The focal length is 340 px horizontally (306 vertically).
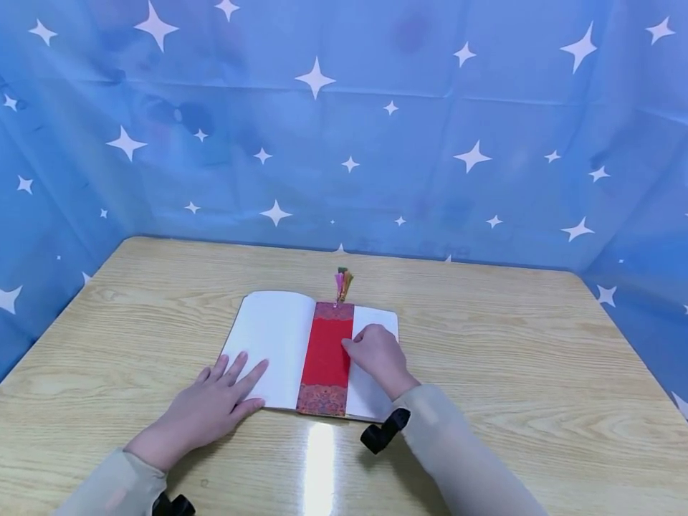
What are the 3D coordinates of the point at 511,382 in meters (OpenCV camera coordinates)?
(0.258, 0.214, 0.534)

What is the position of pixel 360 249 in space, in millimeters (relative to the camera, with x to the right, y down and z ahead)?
(36, -21, 755)

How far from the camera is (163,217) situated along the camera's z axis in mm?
680

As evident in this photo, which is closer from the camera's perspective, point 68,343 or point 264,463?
point 264,463

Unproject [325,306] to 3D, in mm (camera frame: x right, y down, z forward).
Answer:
(-34, 97, 600)

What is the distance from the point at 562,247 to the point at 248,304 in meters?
0.655

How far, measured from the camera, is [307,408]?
1.512ft

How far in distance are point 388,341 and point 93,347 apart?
449 mm

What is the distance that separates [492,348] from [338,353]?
0.898 feet

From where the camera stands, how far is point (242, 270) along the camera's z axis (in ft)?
2.201

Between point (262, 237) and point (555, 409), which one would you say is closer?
point (555, 409)

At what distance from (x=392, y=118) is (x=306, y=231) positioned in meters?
0.294

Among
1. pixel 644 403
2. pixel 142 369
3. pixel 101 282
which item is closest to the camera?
pixel 142 369

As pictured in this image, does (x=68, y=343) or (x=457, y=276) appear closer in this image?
(x=68, y=343)

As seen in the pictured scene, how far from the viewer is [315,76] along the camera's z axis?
20.77 inches

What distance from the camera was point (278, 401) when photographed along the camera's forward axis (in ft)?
1.527

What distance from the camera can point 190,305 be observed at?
59.3 centimetres

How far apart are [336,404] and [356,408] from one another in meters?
0.028

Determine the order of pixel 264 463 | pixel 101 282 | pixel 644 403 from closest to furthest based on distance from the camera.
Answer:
pixel 264 463 → pixel 644 403 → pixel 101 282

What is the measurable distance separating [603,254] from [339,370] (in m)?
0.588

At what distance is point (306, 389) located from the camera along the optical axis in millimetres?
479

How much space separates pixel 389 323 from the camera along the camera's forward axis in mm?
576

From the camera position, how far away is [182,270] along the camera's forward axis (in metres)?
0.656
